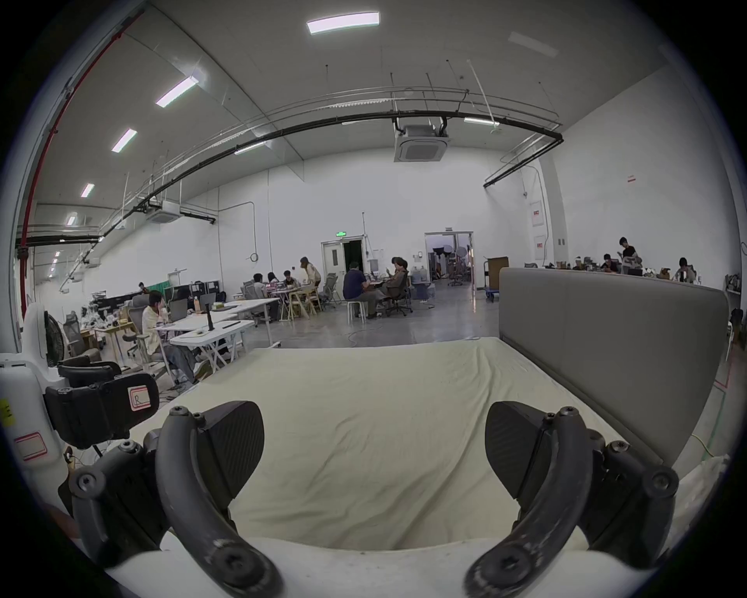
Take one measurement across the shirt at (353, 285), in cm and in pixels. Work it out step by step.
True size ≈ 60.1 cm
Edges: (350, 299), (357, 269)
Size in the image = √((357 - 350)² + (299 - 269)²) = 31 px
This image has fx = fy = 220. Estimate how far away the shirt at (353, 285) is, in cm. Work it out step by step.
Distance = focal length × true size / size in the image = 220 × 60.1 / 31 = 426.5 cm
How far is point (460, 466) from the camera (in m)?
0.487
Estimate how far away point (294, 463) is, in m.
0.547
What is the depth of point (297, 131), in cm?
300.2
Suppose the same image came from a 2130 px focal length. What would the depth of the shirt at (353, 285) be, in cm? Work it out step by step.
Distance = focal length × true size / size in the image = 2130 × 60.1 / 31 = 4129.5 cm
